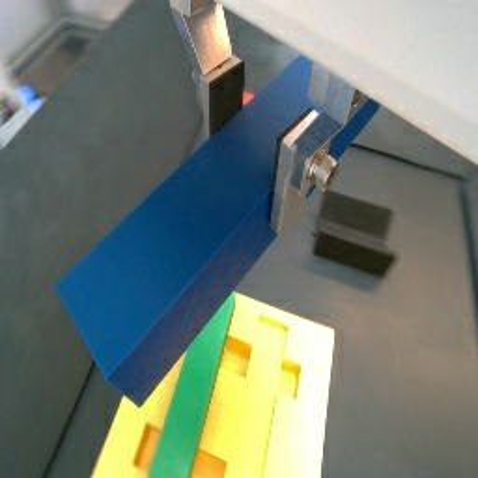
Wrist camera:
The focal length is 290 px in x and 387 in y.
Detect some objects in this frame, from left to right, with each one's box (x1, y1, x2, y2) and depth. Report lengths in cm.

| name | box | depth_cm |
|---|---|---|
| yellow board with slots | [93, 293, 334, 478] | 34.3 |
| green bar | [149, 295, 235, 478] | 31.1 |
| black plastic block | [314, 192, 396, 276] | 51.1 |

